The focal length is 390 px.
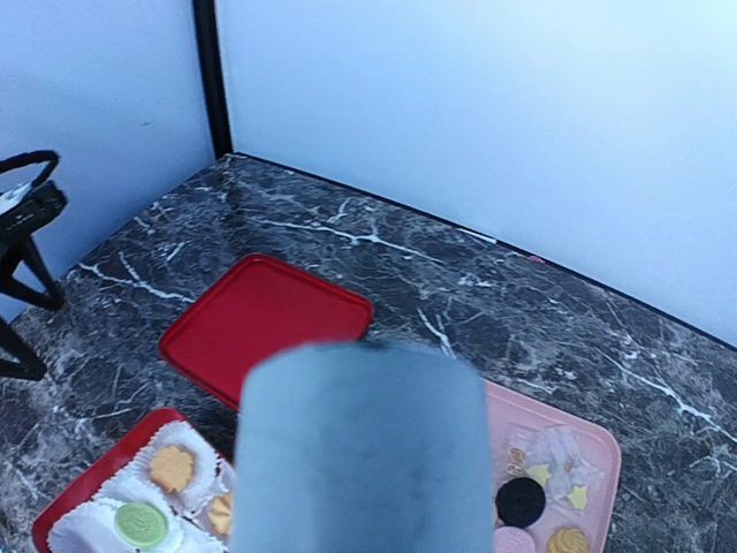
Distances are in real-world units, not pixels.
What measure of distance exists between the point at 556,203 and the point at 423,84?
9.46 inches

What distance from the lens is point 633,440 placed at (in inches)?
12.99

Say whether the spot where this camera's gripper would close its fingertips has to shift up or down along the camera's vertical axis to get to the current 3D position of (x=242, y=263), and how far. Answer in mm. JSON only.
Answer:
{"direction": "up", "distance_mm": 70}

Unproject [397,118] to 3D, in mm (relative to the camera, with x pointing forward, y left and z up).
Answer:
(529, -57, 226)

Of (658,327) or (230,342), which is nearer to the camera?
(230,342)

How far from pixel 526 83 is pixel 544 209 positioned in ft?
0.573

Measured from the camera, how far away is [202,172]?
0.650 meters

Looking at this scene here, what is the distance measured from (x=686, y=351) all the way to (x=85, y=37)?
95.1 cm

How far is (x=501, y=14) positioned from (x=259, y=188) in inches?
17.29

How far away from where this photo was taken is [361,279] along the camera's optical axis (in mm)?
482

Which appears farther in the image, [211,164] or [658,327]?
[211,164]

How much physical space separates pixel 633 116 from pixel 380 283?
0.375m

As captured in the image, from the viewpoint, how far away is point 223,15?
1.788 ft

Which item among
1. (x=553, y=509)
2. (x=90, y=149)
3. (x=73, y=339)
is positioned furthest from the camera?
(x=90, y=149)

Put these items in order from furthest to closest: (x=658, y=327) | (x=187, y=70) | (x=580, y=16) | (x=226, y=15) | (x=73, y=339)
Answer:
(x=187, y=70) → (x=226, y=15) → (x=658, y=327) → (x=73, y=339) → (x=580, y=16)

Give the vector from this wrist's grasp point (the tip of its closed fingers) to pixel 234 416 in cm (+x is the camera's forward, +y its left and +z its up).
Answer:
(25.6, 11.9, -8.1)

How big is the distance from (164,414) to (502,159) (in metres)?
0.491

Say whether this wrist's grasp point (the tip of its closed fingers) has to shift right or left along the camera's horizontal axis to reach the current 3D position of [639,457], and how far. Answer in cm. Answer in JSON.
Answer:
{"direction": "right", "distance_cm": 29.9}

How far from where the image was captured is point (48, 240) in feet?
1.545

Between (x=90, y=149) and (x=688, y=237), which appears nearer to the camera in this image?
(x=688, y=237)

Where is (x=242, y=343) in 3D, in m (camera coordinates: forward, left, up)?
(0.406, 0.123, -0.071)

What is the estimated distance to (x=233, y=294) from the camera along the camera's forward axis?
0.456 m

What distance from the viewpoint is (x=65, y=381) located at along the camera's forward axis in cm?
35.2

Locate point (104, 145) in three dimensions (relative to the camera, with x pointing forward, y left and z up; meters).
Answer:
(0.506, 0.396, 0.205)

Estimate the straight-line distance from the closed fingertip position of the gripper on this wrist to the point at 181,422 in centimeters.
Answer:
27.7

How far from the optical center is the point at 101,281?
46.2 cm

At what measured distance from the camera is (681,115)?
1.060ft
